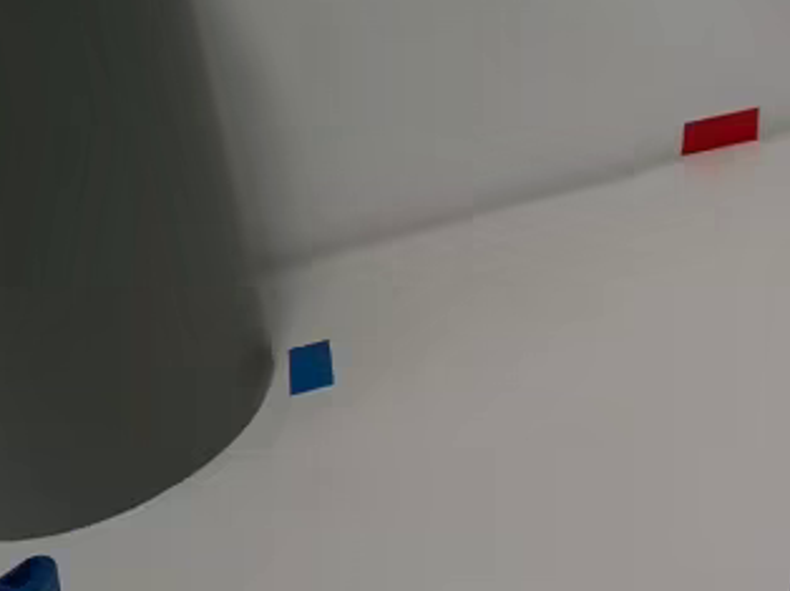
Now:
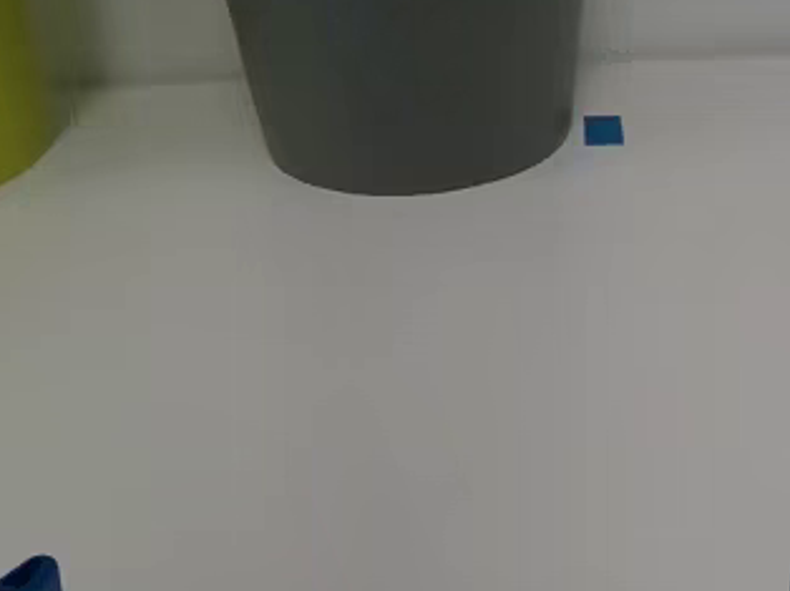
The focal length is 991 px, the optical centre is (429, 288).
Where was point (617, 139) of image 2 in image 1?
[326, 378]
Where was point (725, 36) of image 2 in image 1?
[434, 205]
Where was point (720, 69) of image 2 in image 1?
[436, 245]
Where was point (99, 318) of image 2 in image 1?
out of view
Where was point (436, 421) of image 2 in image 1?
out of view
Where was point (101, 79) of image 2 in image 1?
out of view
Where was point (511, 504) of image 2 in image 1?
out of view
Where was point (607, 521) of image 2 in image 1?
out of view
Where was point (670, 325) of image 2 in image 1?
out of view
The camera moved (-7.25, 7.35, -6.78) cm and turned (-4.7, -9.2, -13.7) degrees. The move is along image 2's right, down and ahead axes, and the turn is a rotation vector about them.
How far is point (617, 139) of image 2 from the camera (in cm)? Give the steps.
Same point in image 1: (326, 378)
Lens distortion: small
Without the rotation = (326, 378) rotated by (4.7, 9.2, 13.7) degrees = (476, 289)
Disparity in y = 289 - 139 = 150 px
Pixels from centre = 289 - 288 = 1 px
Depth = (focal length * move down - pixels from centre * move ahead) / disparity = (991 * 7.35 - 1 * (-6.78)) / 150 = (7283.85 - (-6.78)) / 150 = 7290.63 / 150 = 48.6 cm
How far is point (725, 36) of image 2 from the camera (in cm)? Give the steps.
Same point in image 1: (434, 205)
Lens distortion: small
Without the rotation = (434, 205) rotated by (4.7, 9.2, 13.7) degrees = (624, 144)
Disparity in y = 144 - 36 = 108 px
Pixels from centre = 144 - 288 = -144 px
Depth = (focal length * move down - pixels from centre * move ahead) / disparity = (991 * 7.35 - (-144) * (-6.78)) / 108 = (7283.85 - 976.32) / 108 = 6307.53 / 108 = 58.4 cm
